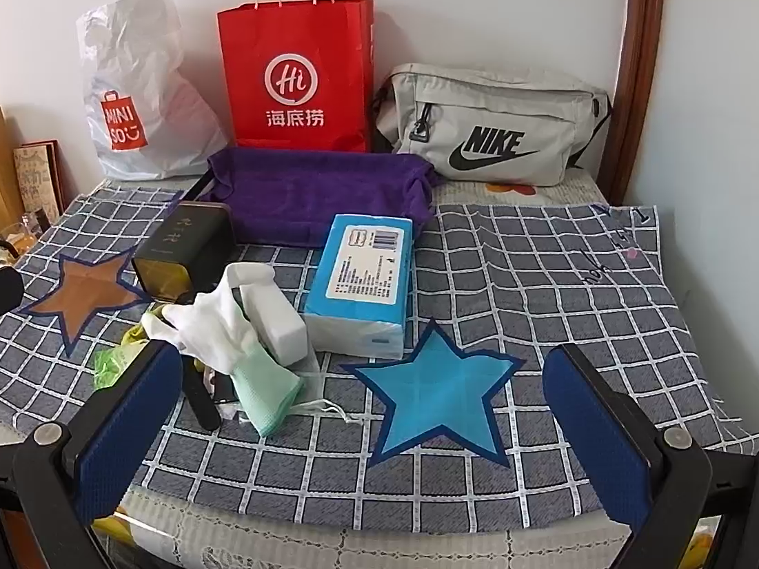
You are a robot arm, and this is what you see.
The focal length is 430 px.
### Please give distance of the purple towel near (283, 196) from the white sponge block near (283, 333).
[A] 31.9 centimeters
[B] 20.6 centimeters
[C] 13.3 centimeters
[A]

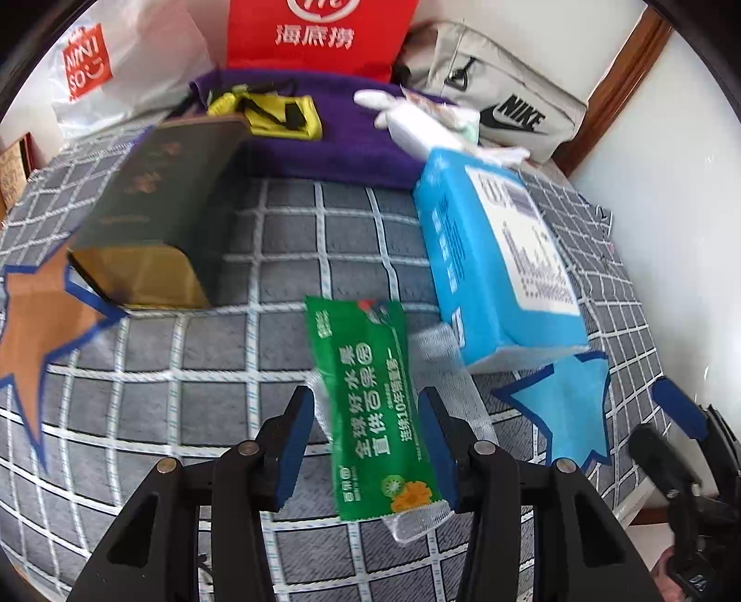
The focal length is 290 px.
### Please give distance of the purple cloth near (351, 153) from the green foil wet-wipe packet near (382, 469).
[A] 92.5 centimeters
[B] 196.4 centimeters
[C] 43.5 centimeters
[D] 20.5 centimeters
[D]

